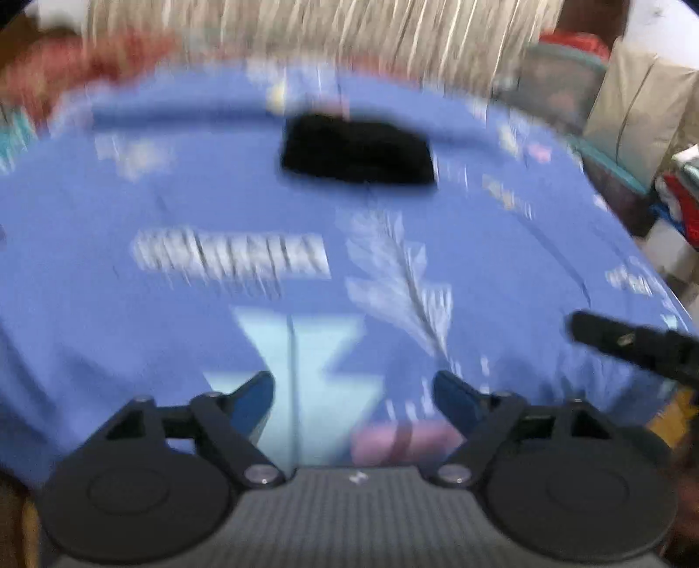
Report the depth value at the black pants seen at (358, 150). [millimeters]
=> 372 millimeters.
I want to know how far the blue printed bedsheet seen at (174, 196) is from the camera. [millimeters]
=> 298 millimeters.
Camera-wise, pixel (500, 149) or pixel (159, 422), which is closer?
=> Pixel (159, 422).
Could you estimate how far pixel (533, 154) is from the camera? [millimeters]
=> 723 millimeters.
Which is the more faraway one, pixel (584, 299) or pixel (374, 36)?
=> Pixel (374, 36).
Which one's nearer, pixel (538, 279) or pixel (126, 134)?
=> Pixel (538, 279).
